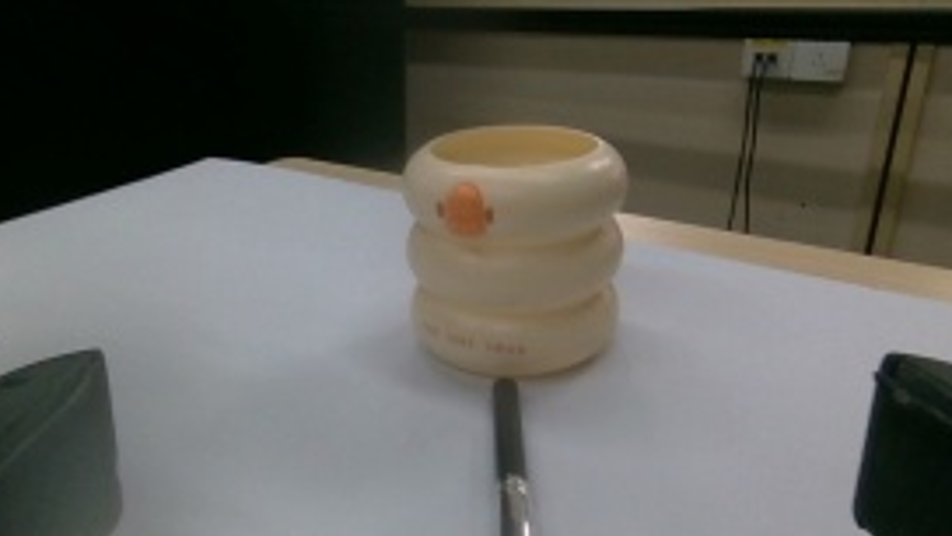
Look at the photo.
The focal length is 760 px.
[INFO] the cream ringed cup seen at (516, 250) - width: 9.7 centimeters
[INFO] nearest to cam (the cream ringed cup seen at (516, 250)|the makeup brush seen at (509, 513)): the makeup brush
